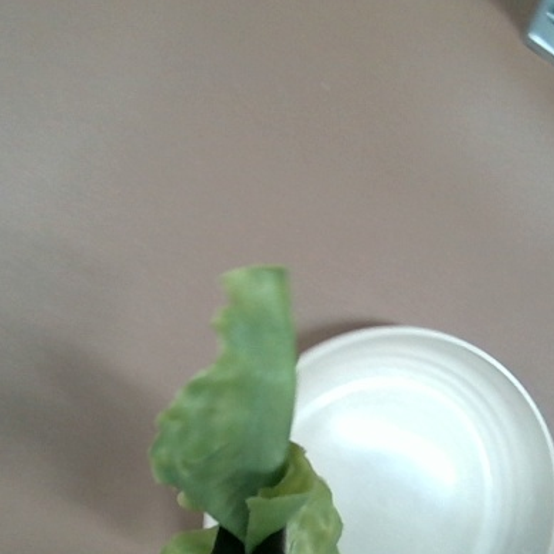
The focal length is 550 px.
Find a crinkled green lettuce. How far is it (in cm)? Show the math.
Pixel: (222, 447)
Edge pixels: (151, 459), (289, 428)
Apparent size = √((289 − 151)² + (459 − 428)²) = 141 px
Actual size ≈ 3.9 cm
Depth = focal length × actual size ÷ apparent size = 550 × 3.9 ÷ 141 = 15.2 cm
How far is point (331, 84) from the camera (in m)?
0.298
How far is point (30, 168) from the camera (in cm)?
26.6
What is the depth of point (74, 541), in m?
0.275
